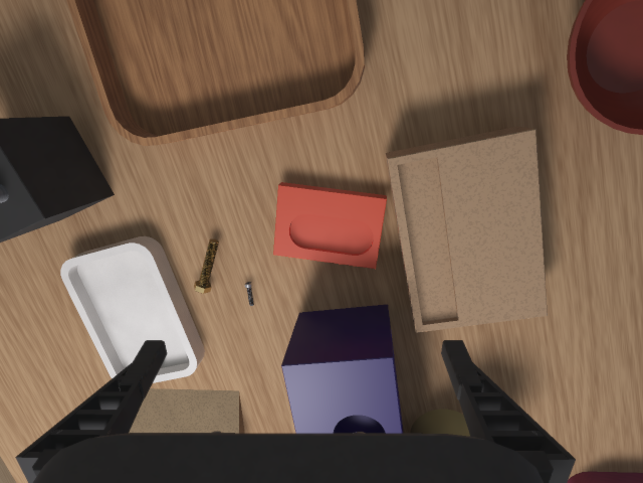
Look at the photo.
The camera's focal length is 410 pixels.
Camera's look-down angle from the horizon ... 71°
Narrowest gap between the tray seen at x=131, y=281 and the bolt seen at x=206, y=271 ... 1.7 centimeters
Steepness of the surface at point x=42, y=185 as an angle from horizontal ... 90°
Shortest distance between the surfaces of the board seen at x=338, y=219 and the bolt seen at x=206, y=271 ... 4.5 centimeters
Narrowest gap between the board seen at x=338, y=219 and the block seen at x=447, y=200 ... 0.4 centimeters
